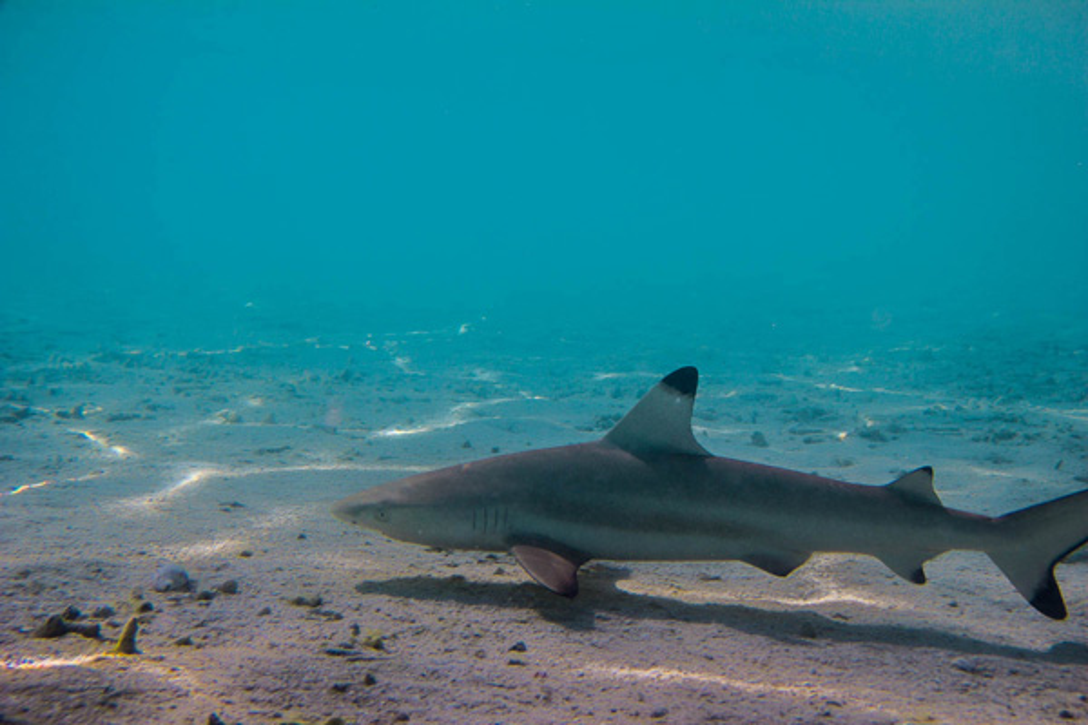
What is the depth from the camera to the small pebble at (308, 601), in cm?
300.1
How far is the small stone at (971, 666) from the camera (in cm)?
276.8
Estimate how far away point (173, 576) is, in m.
3.062
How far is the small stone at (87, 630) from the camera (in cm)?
231.4
